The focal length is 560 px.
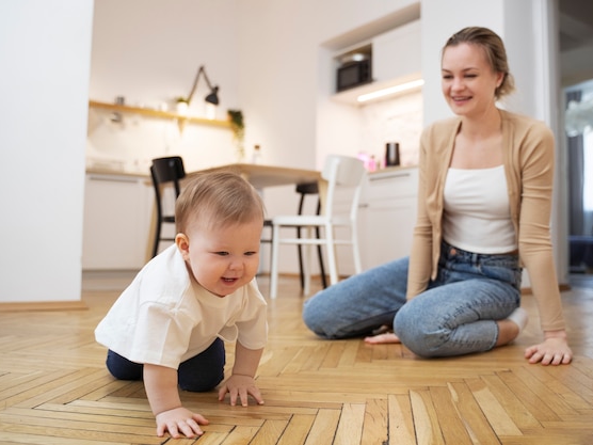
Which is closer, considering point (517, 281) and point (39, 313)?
point (517, 281)

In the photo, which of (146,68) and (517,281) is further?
(146,68)

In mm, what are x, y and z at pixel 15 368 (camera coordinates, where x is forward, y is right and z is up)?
(1294, -649, -337)

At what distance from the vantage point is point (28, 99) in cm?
256

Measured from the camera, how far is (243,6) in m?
6.50

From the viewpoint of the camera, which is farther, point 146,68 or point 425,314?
point 146,68

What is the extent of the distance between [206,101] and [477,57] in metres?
5.01

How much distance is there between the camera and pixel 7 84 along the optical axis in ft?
8.28

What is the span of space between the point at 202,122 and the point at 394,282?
4.84 metres

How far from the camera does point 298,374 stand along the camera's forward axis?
4.19 feet

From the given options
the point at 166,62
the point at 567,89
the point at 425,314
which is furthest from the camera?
the point at 567,89

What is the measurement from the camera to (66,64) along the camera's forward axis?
2650 mm

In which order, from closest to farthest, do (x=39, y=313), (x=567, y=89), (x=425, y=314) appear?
(x=425, y=314)
(x=39, y=313)
(x=567, y=89)

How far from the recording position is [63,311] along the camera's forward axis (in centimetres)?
257

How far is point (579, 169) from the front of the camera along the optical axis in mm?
8736

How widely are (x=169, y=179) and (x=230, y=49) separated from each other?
11.7ft

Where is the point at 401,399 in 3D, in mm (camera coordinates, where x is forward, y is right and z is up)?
(1043, 195, -328)

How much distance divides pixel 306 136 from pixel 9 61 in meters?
3.22

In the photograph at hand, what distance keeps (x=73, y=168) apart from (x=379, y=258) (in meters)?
2.70

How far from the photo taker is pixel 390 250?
14.8 ft

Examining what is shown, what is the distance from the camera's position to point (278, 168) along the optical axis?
3255mm

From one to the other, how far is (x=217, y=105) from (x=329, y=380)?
5.45 metres

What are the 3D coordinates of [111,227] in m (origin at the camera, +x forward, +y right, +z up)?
(5.19, -1.71, -0.05)
